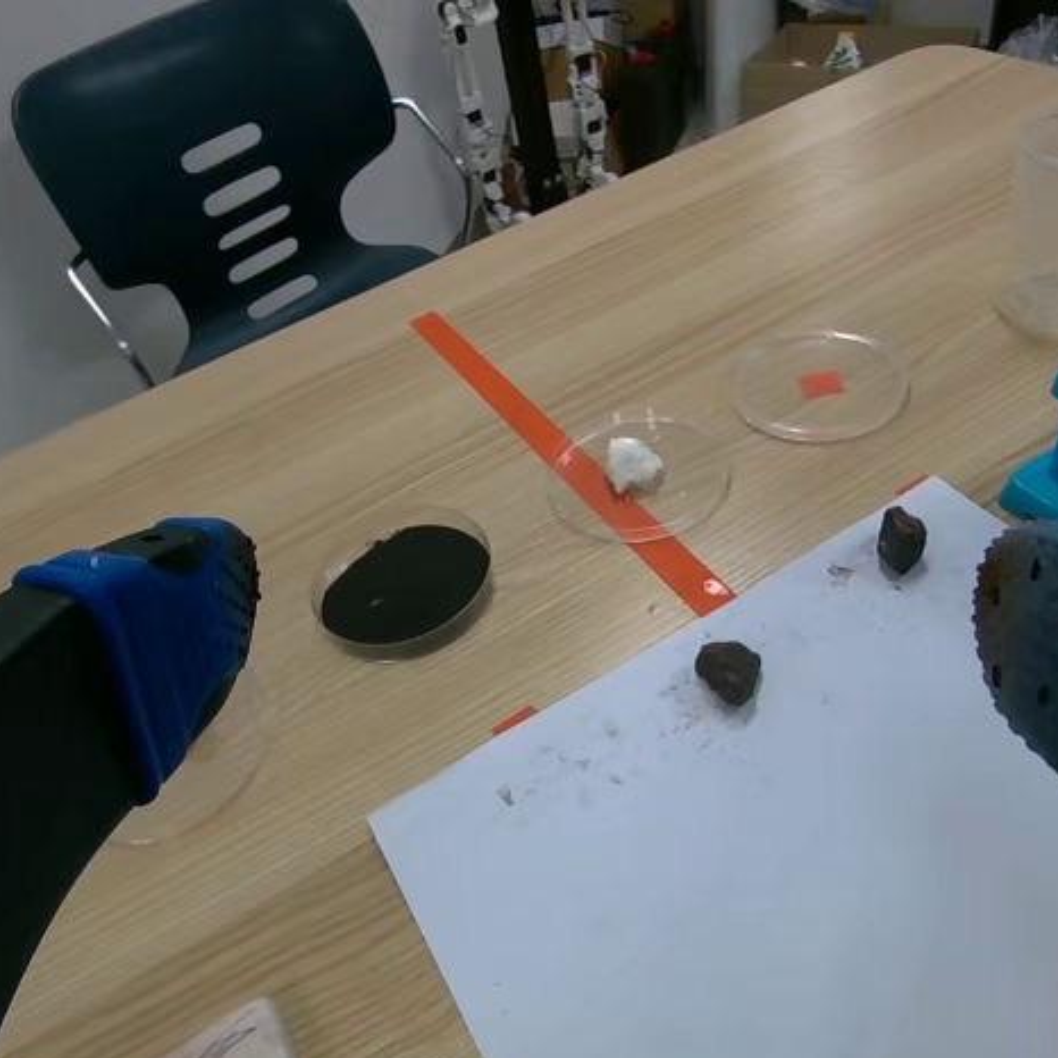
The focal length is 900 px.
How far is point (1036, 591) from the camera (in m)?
0.095
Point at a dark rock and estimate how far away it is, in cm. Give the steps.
Position in the image: (727, 668)
Edge pixels: (708, 645), (754, 692)
Span in the image = √((754 - 708)² + (692 - 645)²) = 66 px
Real span ≈ 2.5 cm
Depth = focal length · real span / span in the image = 900 · 2.5 / 66 = 34.1 cm
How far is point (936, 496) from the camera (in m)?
0.411
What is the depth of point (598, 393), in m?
0.512
